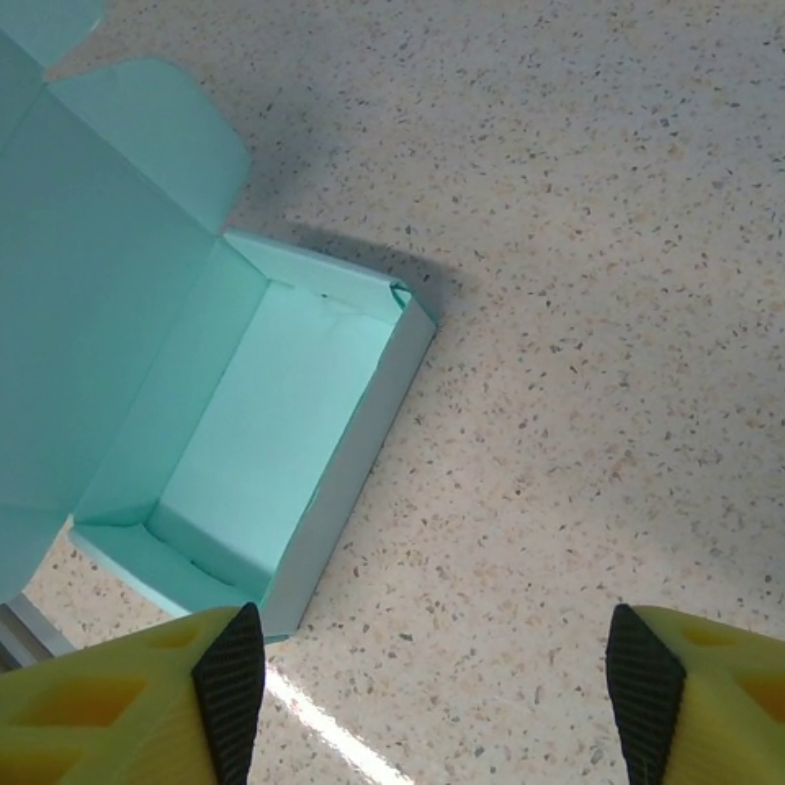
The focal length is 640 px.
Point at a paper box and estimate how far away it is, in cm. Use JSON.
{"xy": [134, 368], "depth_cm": 26.7}
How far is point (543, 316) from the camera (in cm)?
27.2
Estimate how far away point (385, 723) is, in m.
0.24
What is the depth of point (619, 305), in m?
0.26
